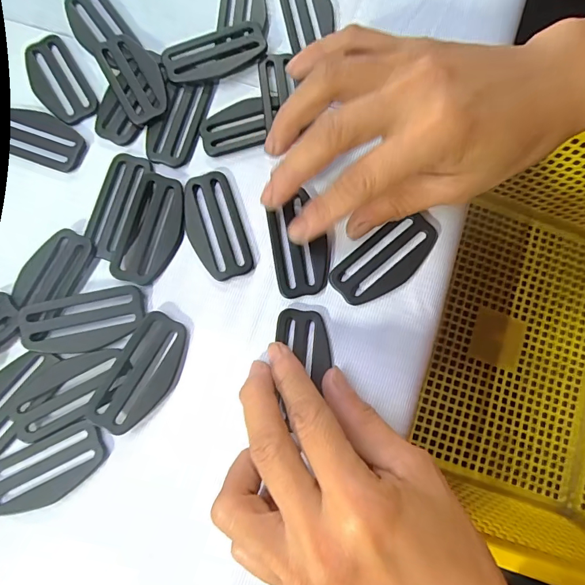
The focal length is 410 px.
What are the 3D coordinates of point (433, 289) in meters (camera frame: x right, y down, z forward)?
(0.072, -0.002, 0.212)

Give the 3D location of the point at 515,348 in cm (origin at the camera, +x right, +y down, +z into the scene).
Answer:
(20.0, 5.0, 37.1)

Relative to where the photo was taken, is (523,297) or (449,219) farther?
(523,297)

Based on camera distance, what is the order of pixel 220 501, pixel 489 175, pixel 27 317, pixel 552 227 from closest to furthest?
pixel 220 501, pixel 489 175, pixel 27 317, pixel 552 227

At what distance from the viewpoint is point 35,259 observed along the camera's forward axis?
0.21 m

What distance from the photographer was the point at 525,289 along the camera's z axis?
0.38 m

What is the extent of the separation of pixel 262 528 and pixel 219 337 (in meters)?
0.09

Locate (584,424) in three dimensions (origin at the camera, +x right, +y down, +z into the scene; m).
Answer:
(0.256, 0.115, 0.361)

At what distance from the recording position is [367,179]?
0.576 feet

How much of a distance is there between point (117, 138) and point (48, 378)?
5.19 inches

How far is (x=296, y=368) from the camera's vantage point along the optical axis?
184mm

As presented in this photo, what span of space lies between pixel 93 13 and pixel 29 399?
0.735ft

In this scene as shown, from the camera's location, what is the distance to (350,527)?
0.463 feet

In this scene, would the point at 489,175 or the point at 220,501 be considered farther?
the point at 489,175

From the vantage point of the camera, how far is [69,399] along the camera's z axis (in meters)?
0.20

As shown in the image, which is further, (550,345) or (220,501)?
(550,345)

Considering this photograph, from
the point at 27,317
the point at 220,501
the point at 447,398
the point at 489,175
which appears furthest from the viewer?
the point at 447,398

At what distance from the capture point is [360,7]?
0.809ft

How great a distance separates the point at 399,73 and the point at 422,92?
0.051 ft

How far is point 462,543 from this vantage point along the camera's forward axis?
0.15 metres

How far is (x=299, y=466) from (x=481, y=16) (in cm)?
26.3

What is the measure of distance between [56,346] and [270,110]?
16.7 cm

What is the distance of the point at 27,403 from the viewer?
0.20 meters
